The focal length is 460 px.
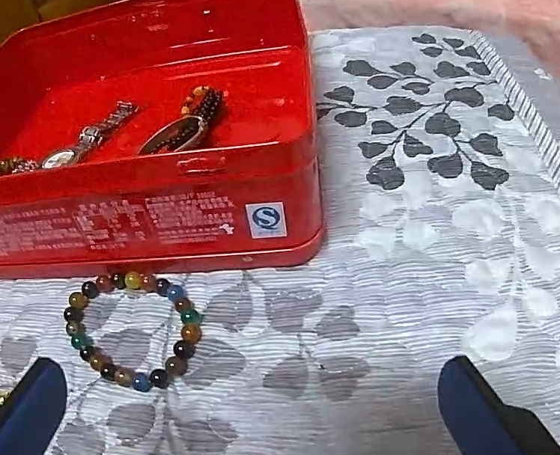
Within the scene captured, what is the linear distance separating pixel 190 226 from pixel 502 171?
0.171 meters

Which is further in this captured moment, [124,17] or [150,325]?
[124,17]

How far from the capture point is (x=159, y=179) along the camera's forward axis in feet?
0.560

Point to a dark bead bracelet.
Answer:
(189, 119)

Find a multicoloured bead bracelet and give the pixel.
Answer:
(136, 331)

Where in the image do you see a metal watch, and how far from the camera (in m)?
[87,141], 0.290 m

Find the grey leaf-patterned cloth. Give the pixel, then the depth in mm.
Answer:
[402,271], 199 mm

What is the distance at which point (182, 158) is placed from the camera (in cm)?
16.4

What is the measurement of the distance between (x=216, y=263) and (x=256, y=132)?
11.0 centimetres

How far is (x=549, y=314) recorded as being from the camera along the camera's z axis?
0.173 meters

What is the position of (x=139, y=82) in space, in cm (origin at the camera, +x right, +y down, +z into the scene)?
(-11.5, -12.1, 35.6)

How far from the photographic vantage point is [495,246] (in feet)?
0.660

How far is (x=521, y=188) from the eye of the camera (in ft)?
0.737

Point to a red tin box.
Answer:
(102, 230)

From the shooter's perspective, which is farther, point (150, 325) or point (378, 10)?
point (378, 10)

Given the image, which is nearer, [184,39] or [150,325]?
[150,325]

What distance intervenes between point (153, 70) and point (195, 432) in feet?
1.007

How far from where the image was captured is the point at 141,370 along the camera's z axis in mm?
179

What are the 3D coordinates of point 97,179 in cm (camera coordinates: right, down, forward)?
(-7.1, -1.9, 17.1)

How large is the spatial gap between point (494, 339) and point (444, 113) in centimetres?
15.9

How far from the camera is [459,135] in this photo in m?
0.261

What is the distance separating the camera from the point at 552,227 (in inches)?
8.03
